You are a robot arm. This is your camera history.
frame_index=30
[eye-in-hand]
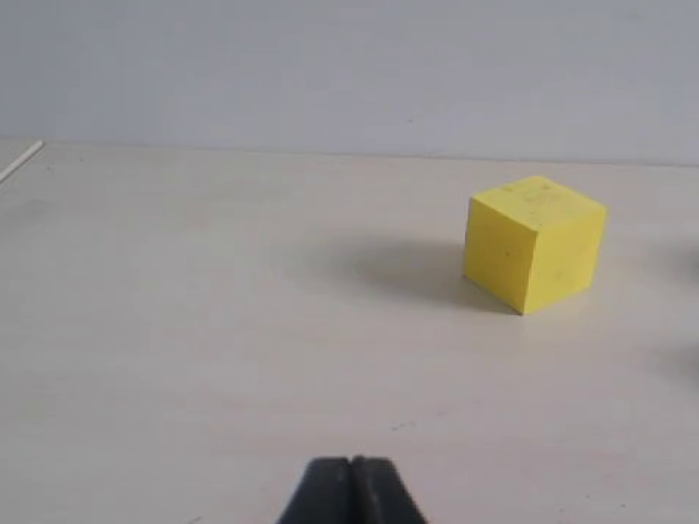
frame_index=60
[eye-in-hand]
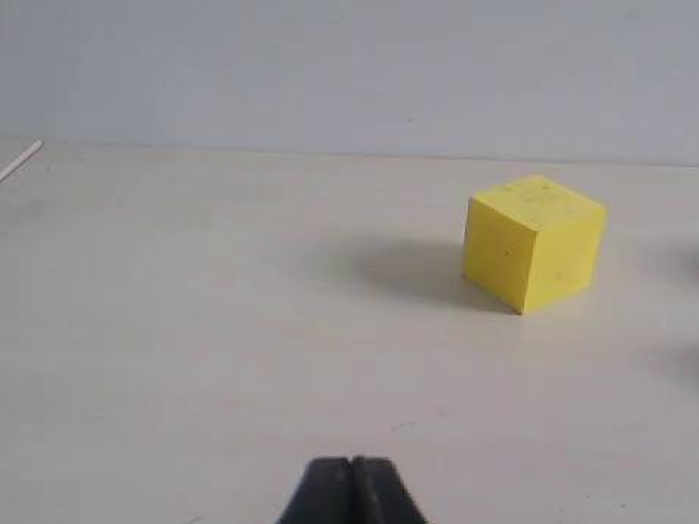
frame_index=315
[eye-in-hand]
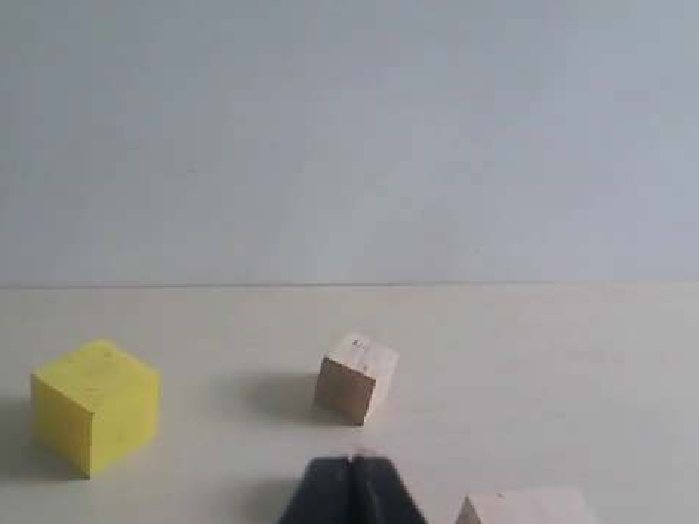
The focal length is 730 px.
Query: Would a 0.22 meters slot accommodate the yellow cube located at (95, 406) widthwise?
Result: Yep
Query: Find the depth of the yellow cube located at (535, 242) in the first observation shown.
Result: 0.43 meters, roughly.
